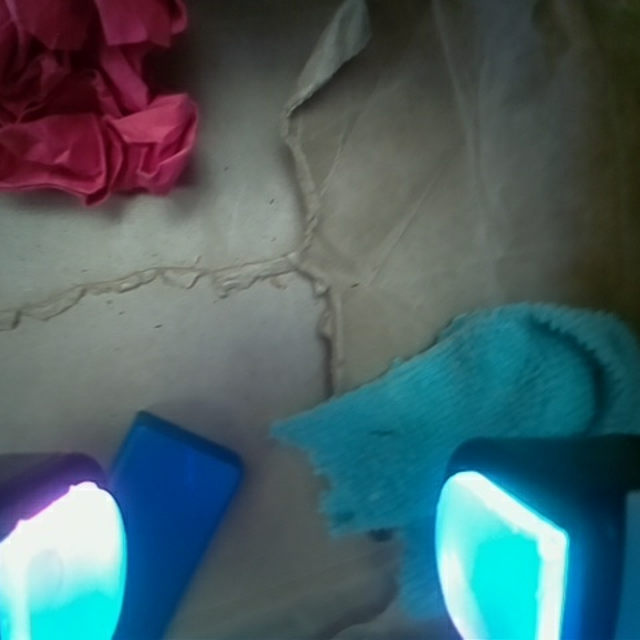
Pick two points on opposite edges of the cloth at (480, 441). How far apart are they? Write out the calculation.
Real span ≈ 8.9 cm
Endpoints: (333, 532), (639, 343)
Apparent span = sqrt((639 - 333)^2 + (532 - 343)^2) = 360 px
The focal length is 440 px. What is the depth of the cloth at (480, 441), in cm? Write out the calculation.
Depth = focal length * real span / apparent span = 440 * 8.9 / 360 = 10.9 cm
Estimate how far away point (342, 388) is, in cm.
12.5
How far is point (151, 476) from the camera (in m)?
0.11
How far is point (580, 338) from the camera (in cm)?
9.8
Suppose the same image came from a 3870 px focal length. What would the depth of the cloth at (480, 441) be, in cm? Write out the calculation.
Depth = focal length * real span / apparent span = 3870 * 8.9 / 360 = 95.7 cm
